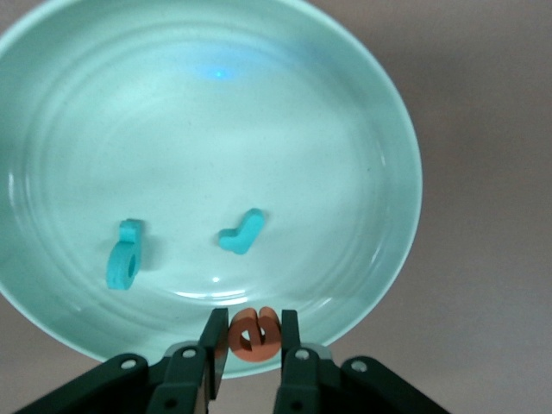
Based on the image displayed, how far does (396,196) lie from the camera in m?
0.160

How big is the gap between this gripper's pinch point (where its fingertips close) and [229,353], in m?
0.048

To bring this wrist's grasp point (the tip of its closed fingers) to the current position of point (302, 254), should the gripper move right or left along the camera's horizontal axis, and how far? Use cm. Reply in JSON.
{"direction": "right", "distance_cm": 2.4}

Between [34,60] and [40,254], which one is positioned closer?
[34,60]

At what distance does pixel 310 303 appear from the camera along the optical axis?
19.8 cm

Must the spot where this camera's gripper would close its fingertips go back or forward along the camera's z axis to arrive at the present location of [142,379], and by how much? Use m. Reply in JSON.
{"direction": "back", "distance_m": 0.056}

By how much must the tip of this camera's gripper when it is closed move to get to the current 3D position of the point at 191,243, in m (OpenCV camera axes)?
(-0.036, -0.041, 0.015)

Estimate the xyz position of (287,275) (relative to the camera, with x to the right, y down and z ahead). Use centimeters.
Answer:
(0.6, 3.9, 19.4)

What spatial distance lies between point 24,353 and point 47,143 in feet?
0.483

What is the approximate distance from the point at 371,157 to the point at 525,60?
86 millimetres

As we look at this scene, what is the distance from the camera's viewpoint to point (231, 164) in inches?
6.35

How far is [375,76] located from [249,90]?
5.3 centimetres

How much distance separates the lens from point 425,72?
154 mm

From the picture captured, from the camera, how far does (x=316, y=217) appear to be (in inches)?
7.03

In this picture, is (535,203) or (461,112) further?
(535,203)

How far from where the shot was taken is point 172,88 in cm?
14.2

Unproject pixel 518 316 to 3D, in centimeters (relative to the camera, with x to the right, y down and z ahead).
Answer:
(17.3, 7.8, 23.7)

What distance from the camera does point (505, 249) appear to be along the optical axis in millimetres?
208

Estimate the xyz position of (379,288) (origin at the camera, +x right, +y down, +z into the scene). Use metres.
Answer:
(0.054, 0.043, 0.179)

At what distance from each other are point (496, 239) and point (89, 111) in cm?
23.2

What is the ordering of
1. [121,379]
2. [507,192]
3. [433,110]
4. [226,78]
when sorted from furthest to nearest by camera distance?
[507,192], [433,110], [226,78], [121,379]

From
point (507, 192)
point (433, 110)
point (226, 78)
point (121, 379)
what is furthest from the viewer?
point (507, 192)

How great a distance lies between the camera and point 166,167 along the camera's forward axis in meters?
0.159

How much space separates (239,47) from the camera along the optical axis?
5.30 inches

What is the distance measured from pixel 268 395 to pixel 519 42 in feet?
0.874

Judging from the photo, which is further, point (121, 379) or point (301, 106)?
point (301, 106)

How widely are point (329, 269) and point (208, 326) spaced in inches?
3.10
